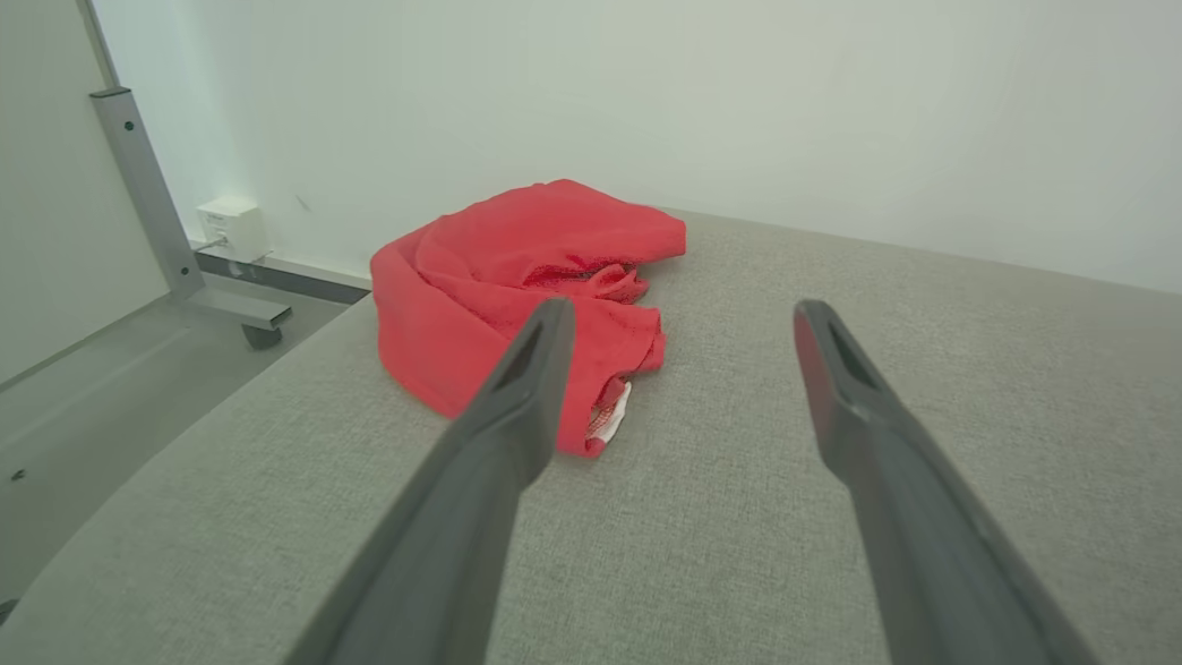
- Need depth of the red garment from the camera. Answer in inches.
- The photo places the red garment at a depth of 12.8 inches.
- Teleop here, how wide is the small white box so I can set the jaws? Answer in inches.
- The small white box has a width of 3.8 inches.
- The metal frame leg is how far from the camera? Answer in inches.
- The estimated depth of the metal frame leg from the camera is 30.3 inches.
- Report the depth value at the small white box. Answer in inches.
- The small white box lies at roughly 34.3 inches from the camera.
